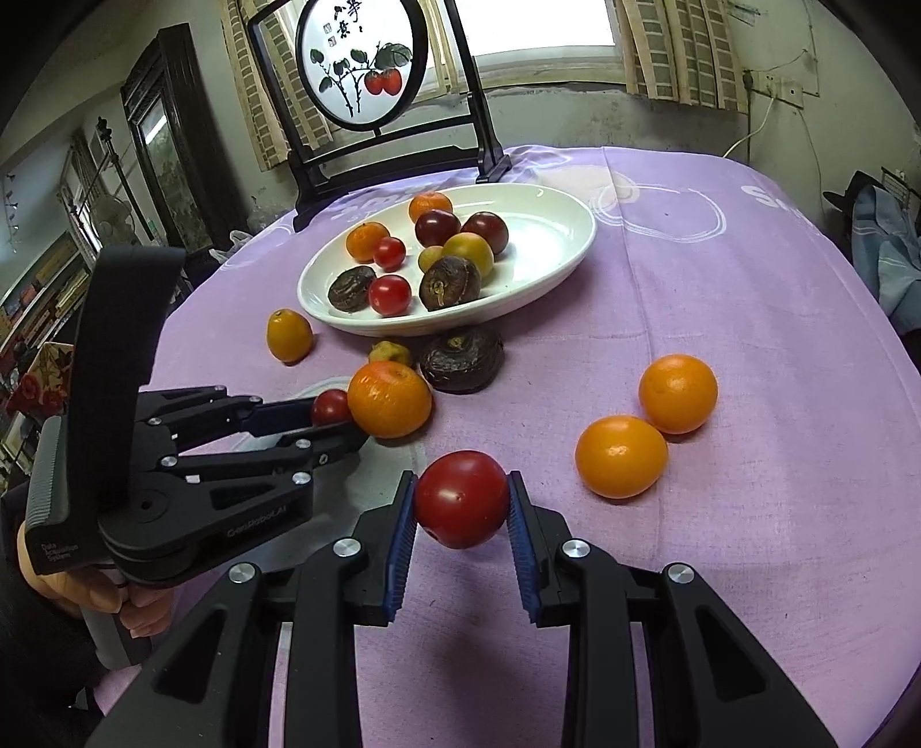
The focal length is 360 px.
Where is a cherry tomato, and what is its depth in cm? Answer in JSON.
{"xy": [461, 494], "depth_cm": 10.0}
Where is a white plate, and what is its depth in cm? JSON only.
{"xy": [551, 226], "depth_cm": 29.1}
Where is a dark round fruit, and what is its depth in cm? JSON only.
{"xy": [452, 281], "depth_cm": 21.2}
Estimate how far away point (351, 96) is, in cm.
39.8
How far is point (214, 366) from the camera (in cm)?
29.4
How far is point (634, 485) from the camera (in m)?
0.123
